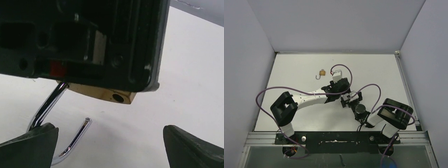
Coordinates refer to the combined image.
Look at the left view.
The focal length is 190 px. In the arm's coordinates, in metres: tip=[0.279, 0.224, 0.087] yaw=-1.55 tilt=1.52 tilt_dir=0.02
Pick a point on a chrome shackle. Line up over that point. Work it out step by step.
Chrome shackle: at (74, 138)
Spot straight below the gripper: (97, 164)
Error right in the image ≈ -0.029 m
Error up in the image ≈ 0.029 m
Image right, in the arm's axes = (cos(yaw), sin(yaw)) = (cos(-1.55), sin(-1.55)) = (0.021, -1.000)
Image up, in the arm's axes = (-sin(yaw), cos(yaw)) = (1.000, 0.021)
Move = error right × image right + error up × image up = -0.029 × (0.021, -1.000) + 0.029 × (1.000, 0.021) = (0.028, 0.030) m
Target = tip + move = (0.279, 0.224) + (0.028, 0.030) = (0.307, 0.254) m
Length of the move = √(0.028² + 0.030²) = 0.041 m
Lined up to begin with (within 0.02 m)? 0.041 ≥ 0.02, so no
